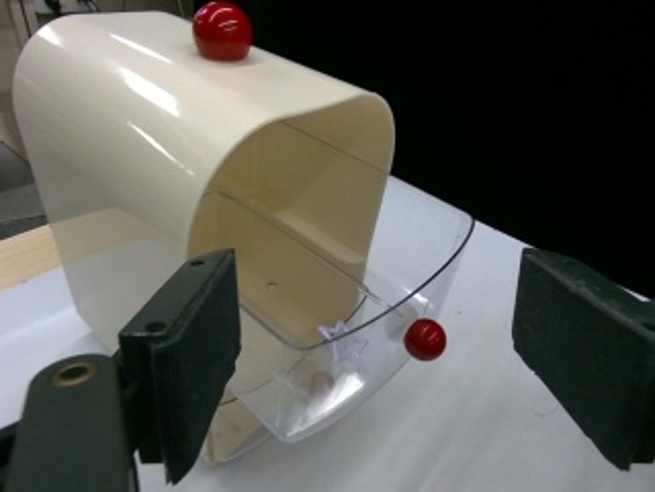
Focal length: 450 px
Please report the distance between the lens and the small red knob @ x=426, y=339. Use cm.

17.6

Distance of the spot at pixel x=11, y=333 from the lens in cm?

32.9

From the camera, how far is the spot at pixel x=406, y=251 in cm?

24.6

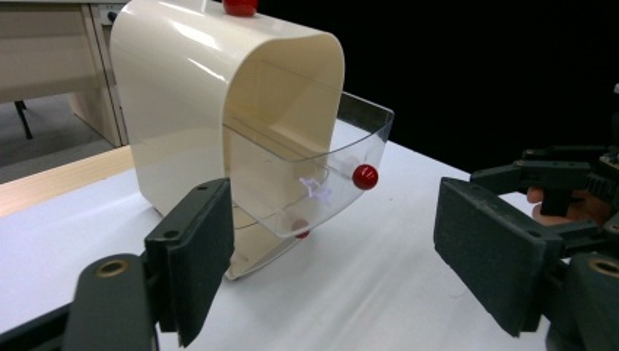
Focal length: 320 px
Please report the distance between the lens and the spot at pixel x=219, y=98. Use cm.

18.6

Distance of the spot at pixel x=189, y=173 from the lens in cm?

24.6

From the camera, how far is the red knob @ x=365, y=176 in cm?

20.8

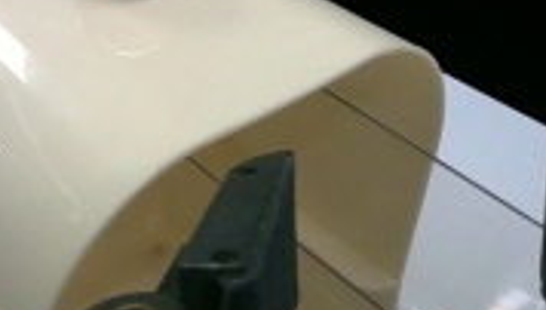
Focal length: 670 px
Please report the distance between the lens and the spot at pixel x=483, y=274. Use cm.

19.9

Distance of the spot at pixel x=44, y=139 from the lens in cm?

13.2

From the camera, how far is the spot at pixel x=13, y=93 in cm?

14.2

